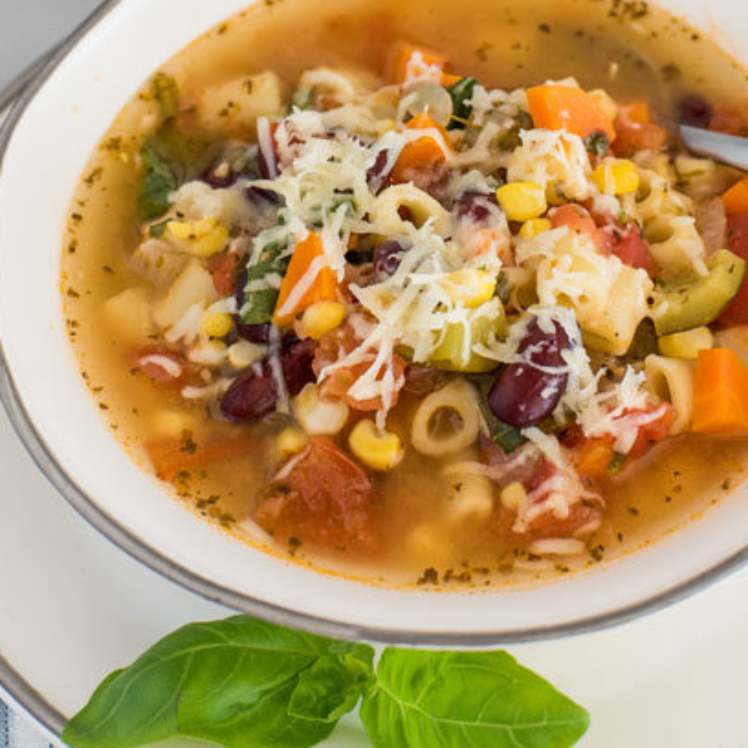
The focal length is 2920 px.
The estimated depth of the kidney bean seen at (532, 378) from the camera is 0.502 metres.
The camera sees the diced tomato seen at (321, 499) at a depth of 0.503 metres.
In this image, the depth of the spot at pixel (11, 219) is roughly 0.515 metres.
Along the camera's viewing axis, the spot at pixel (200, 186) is 0.538 metres out.
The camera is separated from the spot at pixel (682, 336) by 0.519 metres.
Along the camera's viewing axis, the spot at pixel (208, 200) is 0.535 metres out.
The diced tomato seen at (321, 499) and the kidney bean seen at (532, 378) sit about 0.042 metres from each other.
